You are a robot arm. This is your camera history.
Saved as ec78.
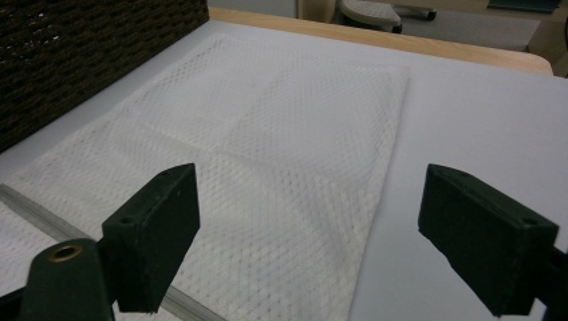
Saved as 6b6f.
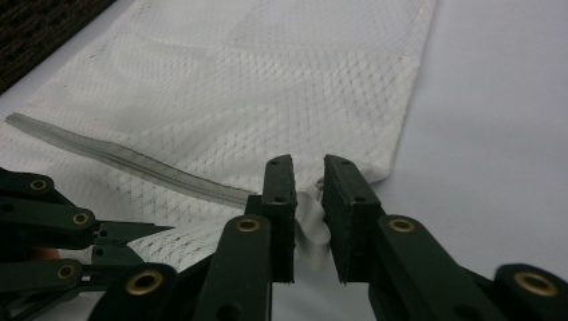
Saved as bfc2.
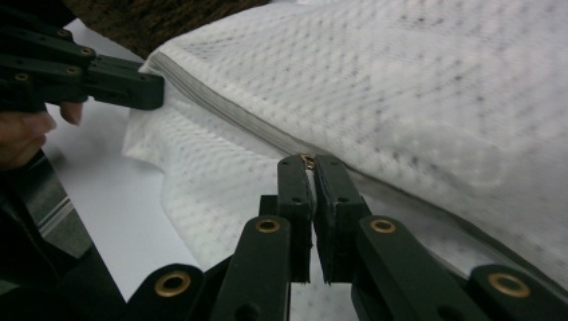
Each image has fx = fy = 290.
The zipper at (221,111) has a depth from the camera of 15.9 cm.
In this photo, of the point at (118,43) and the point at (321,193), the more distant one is the point at (118,43).
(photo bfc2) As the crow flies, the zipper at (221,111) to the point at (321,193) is 9.5 cm.
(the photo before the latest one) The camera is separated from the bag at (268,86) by 20.0 cm.
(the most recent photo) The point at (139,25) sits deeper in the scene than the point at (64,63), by 3.5 cm.
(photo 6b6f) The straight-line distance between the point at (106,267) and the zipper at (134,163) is 9.9 cm.
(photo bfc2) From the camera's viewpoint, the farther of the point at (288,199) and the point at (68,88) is the point at (68,88).
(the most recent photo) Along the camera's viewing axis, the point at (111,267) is 16.6 cm out.
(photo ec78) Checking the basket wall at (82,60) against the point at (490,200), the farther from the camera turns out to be the basket wall at (82,60).
